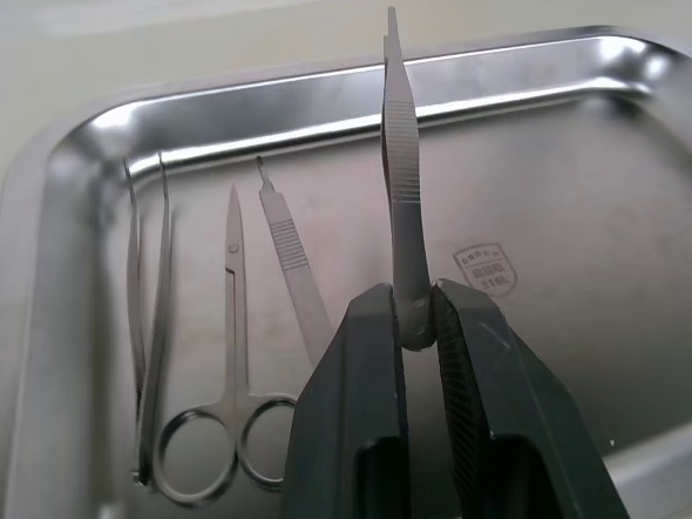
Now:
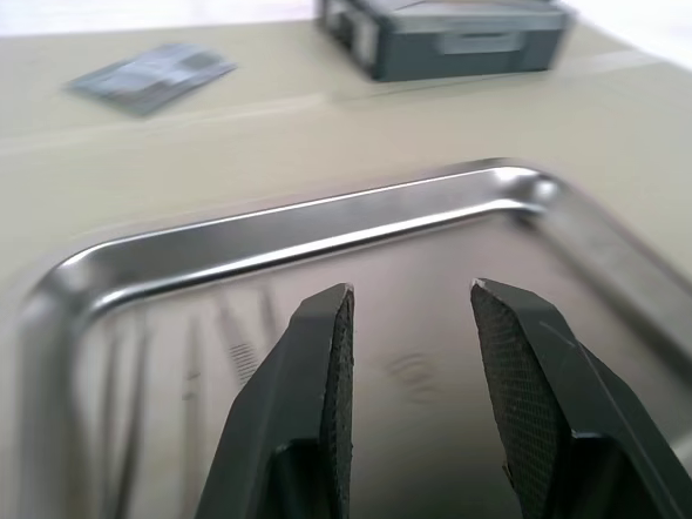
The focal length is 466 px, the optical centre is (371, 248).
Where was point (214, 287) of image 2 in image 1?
[256, 160]
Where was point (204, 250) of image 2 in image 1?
[247, 117]
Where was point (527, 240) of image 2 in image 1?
[629, 127]
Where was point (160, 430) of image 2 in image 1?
[192, 305]
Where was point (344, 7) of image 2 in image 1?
out of view
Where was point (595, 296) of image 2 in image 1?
out of view
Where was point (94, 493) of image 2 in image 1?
[116, 361]
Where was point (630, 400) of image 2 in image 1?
on the gripper
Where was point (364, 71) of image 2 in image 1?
out of view
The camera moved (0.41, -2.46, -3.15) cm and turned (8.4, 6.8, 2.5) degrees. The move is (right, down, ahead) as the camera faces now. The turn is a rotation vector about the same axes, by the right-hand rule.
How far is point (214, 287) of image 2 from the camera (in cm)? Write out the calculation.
In image 1: (256, 160)
Lens distortion: small
Without the rotation = (256, 160) rotated by (-8.4, -6.8, -2.5) degrees = (195, 234)
Parallax in y = 234 - 287 = -53 px
Pixels from centre = 234 - 248 = -14 px
Depth = (focal length · move down - pixels from centre · move ahead) / parallax = (466 · (-2.46) - (-14) · (-3.15)) / (-53) = (-1146.36 - 44.1) / (-53) = -1190.46 / (-53) = 22.5 cm
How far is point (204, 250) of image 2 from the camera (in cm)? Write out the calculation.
In image 1: (247, 117)
Lens distortion: small
Without the rotation = (247, 117) rotated by (-8.4, -6.8, -2.5) degrees = (186, 191)
Parallax in y = 191 - 250 = -59 px
Pixels from centre = 191 - 248 = -57 px
Depth = (focal length · move down - pixels from centre · move ahead) / parallax = (466 · (-2.46) - (-57) · (-3.15)) / (-59) = (-1146.36 - 179.55) / (-59) = -1325.91 / (-59) = 22.5 cm
